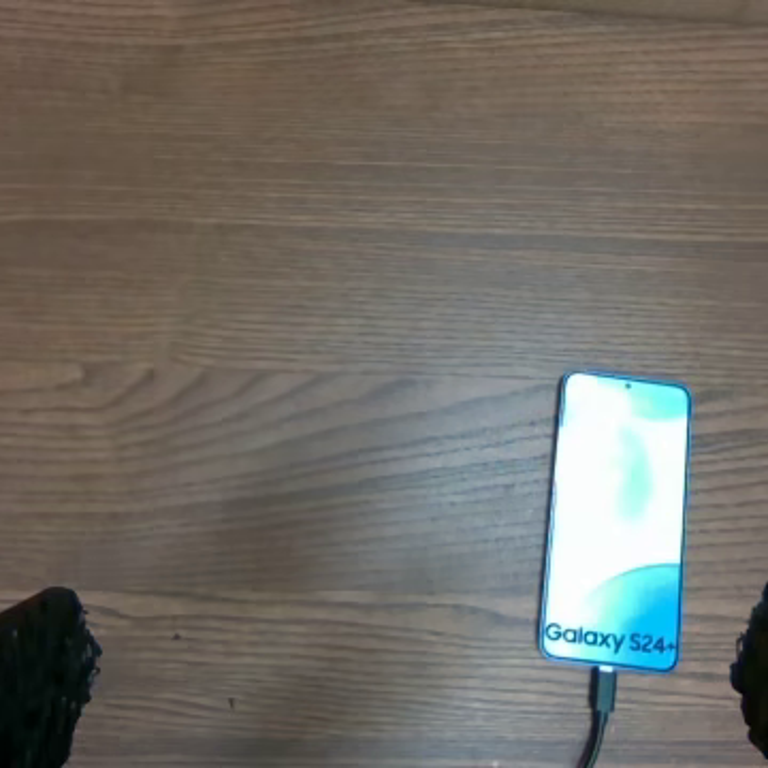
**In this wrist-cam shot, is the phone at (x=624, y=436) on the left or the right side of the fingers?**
For the phone at (x=624, y=436), it's right.

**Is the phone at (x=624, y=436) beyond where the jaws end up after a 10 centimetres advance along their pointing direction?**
Yes.

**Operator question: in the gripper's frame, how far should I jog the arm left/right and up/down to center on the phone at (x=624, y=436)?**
Shift 11.1 centimetres to the right and 12.7 centimetres down.

